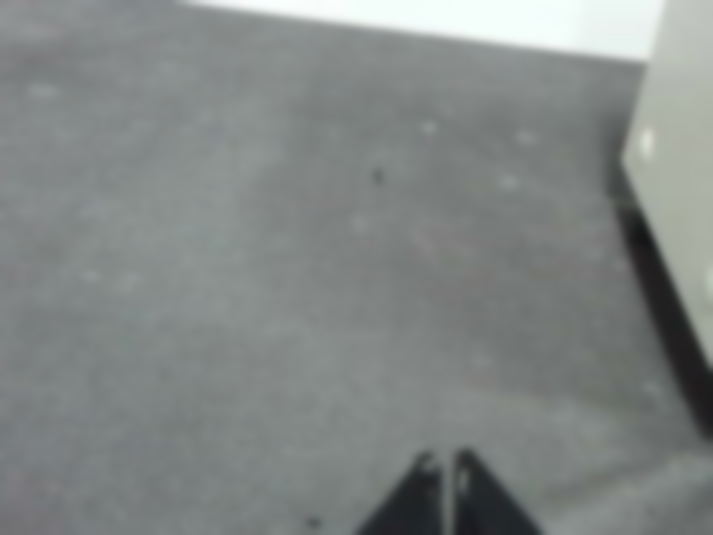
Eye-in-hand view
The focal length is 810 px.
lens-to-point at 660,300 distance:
367 mm
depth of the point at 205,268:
365 mm
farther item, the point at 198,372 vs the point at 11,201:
The point at 11,201
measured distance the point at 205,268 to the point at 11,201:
103 mm
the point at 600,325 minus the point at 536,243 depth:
-56 mm
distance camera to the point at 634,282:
379 mm
